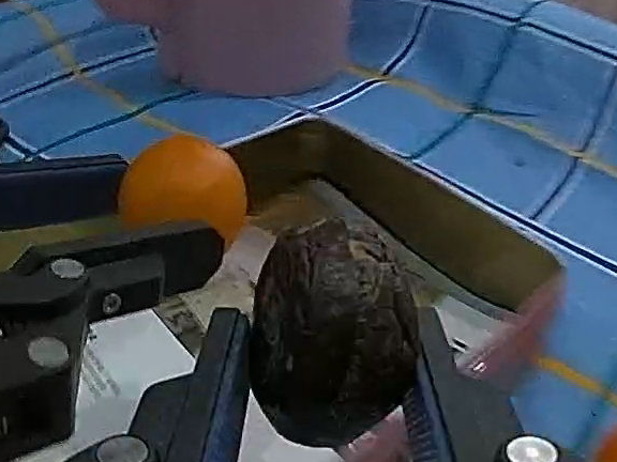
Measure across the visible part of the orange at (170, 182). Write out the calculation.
Real size ≈ 3.4 cm
Edges: (123, 174), (247, 197)
Size in the image = √((247 − 123)² + (197 − 174)²) = 126 px
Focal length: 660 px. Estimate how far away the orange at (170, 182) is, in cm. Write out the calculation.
Distance = focal length × real size ÷ size in the image = 660 × 3.4 ÷ 126 = 17.8 cm
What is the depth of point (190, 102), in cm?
42.2
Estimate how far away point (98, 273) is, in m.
0.133
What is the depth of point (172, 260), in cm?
15.4
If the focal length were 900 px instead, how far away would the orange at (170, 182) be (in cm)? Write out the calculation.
Distance = focal length × real size ÷ size in the image = 900 × 3.4 ÷ 126 = 24.3 cm
